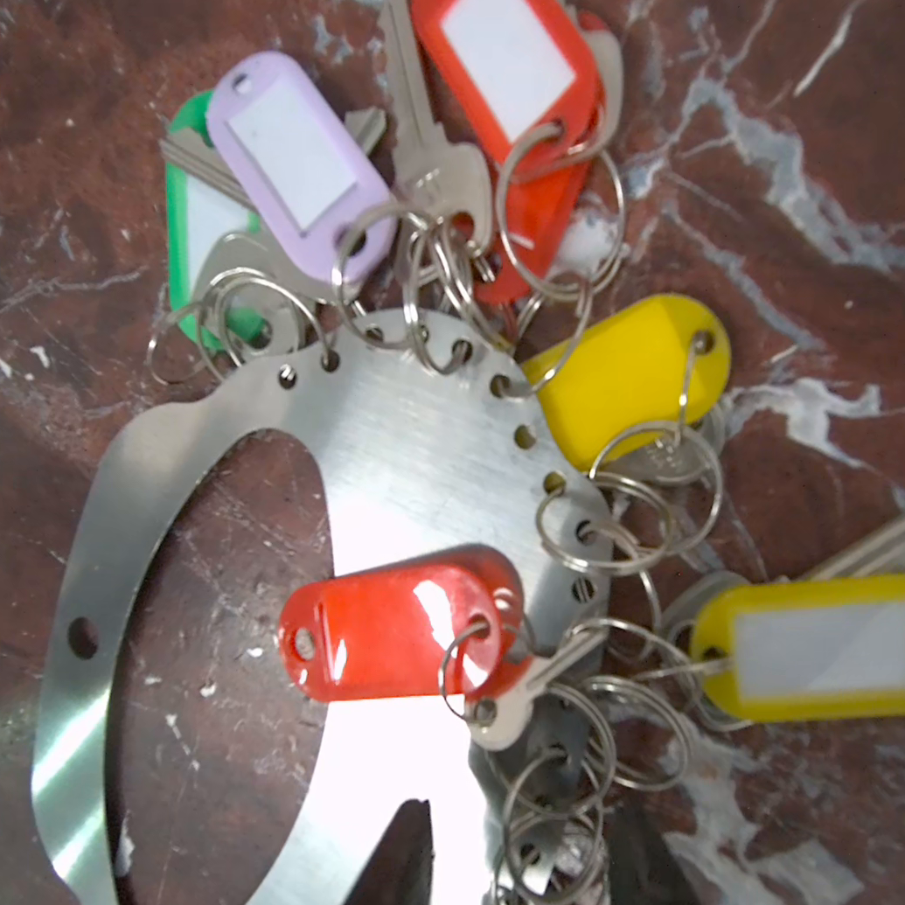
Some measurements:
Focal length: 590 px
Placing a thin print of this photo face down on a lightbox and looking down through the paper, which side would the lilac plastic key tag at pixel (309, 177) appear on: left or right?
right
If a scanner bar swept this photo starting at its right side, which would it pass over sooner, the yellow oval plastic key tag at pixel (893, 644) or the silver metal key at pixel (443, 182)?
the yellow oval plastic key tag
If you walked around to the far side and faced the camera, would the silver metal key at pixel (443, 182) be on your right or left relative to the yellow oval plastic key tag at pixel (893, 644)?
right
